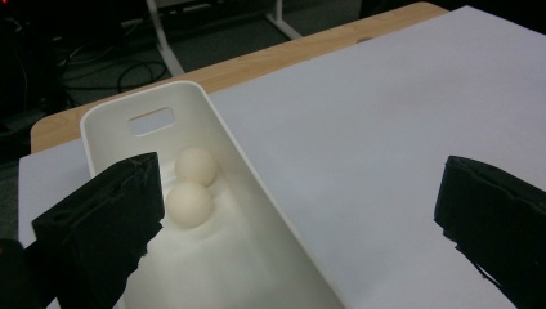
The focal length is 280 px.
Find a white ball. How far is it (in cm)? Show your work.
Pixel: (188, 202)
Edges: (173, 188), (205, 220)
Size in pixels = √((205 − 173)² + (220 − 188)²) = 45 px
Physical size ≈ 4.1 cm
Distance = focal length × physical size / size in pixels = 280 × 4.1 / 45 = 25.5 cm
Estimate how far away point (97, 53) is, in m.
1.66
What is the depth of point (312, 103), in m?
0.38
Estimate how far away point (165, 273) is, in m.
0.23
